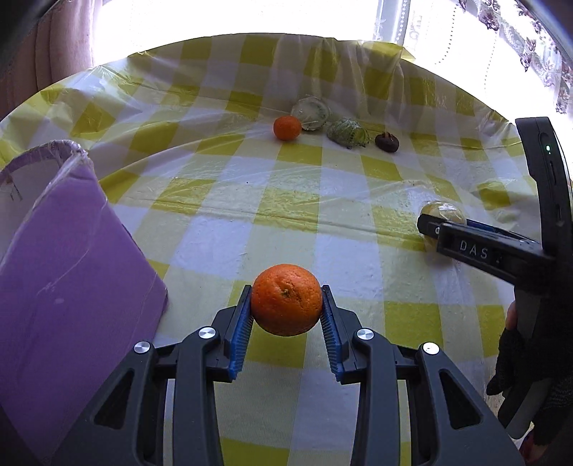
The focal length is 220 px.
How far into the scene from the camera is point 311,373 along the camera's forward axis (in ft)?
0.391

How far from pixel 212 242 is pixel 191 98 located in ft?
0.927

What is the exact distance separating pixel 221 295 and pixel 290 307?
0.245ft

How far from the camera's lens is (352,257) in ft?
0.587

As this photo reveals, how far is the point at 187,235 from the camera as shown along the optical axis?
0.179 m

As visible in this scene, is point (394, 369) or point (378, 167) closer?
point (394, 369)

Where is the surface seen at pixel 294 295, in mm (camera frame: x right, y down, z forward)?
(3, 25, 94)

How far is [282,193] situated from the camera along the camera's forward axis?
22.2 centimetres

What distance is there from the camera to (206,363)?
0.061 meters

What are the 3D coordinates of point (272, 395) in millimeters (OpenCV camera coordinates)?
(-9, 95, 109)

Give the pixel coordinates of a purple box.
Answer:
(68,272)

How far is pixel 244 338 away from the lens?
0.276 ft

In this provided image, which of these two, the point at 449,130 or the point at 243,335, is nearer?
the point at 243,335

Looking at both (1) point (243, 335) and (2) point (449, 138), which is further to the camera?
(2) point (449, 138)

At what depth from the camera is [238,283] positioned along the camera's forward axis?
0.156 meters

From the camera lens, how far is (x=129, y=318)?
0.092 meters

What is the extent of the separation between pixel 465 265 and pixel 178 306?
0.900ft

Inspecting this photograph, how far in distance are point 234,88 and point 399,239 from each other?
345mm
